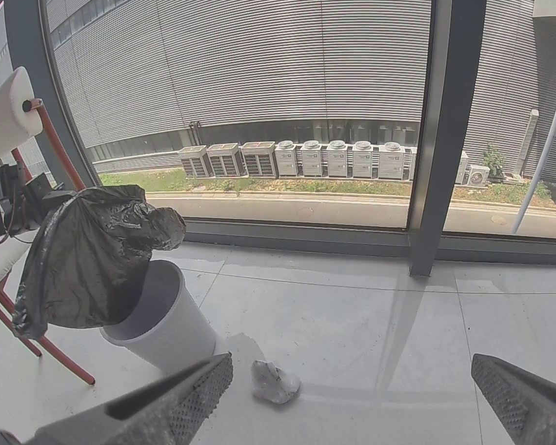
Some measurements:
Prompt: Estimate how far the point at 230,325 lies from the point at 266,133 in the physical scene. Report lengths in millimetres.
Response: Close to 545 mm.

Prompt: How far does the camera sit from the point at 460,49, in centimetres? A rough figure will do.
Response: Maybe 28 cm.

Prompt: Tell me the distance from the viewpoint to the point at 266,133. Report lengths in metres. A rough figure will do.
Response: 0.73 m, roughly.

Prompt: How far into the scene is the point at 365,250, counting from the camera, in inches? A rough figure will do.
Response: Roughly 30 in.

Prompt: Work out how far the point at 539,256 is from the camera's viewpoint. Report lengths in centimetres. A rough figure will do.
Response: Around 54 cm.

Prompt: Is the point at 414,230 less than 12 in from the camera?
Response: Nope

